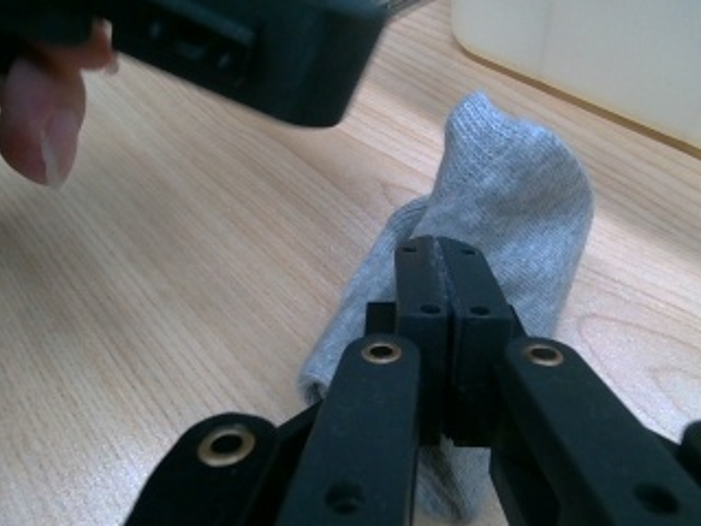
Ranking the spot at pixel (152, 165) and the spot at pixel (167, 419) by depth, the farther comes out as the spot at pixel (152, 165).
The camera's distance to the spot at pixel (71, 334) comes out to 14.3 cm.
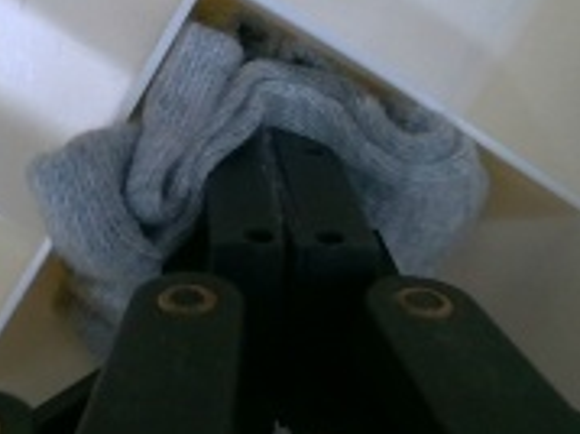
Ranking the spot at pixel (539, 251) and the spot at pixel (552, 429) by depth, the farther comes out as the spot at pixel (539, 251).
The camera's distance to the spot at pixel (134, 24) comes out to 12.6 cm.
